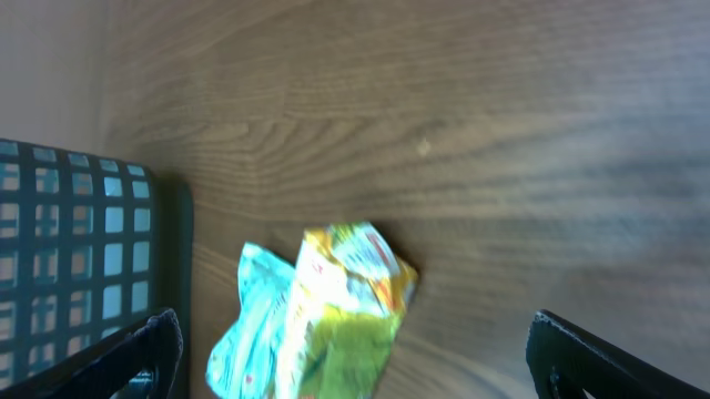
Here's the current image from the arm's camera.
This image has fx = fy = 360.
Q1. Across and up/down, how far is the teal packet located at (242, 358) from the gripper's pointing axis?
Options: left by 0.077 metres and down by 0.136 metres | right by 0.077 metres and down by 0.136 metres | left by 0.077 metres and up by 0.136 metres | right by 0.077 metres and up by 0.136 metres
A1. left by 0.077 metres and down by 0.136 metres

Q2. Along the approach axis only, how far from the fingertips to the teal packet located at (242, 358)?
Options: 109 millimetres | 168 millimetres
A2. 109 millimetres

